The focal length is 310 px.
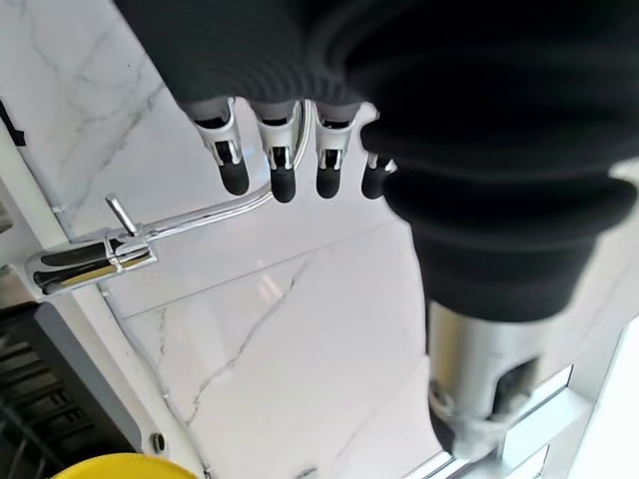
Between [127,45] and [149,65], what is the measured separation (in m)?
0.028

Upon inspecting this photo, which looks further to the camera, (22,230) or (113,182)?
(113,182)

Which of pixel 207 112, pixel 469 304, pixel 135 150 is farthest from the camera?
pixel 135 150

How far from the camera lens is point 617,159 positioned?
4.7 cm

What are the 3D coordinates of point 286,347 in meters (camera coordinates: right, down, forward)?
(-0.074, 0.179, 0.627)

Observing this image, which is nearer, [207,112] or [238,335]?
[207,112]

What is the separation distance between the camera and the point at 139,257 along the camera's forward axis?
0.325 meters

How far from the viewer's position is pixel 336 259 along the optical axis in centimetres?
60.2

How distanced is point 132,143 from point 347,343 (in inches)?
21.13

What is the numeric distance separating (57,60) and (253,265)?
1.149 ft

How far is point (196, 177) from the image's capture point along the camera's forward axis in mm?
452

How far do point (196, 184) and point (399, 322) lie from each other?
1.739 ft

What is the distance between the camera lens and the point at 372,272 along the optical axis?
649mm

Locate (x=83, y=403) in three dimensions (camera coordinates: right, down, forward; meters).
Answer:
(-0.251, 0.153, 0.331)

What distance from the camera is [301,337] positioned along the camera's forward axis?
63.3cm

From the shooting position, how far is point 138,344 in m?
0.501

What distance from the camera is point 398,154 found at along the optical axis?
0.192 feet

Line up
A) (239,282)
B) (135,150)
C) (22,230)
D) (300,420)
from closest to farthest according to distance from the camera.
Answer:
(22,230) < (135,150) < (239,282) < (300,420)

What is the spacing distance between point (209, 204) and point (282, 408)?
465 millimetres

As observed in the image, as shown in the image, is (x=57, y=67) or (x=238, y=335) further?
(x=238, y=335)

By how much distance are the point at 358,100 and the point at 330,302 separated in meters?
0.575

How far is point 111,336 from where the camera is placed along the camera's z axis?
0.405 metres

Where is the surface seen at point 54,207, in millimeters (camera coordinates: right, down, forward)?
(-340, -66, 400)
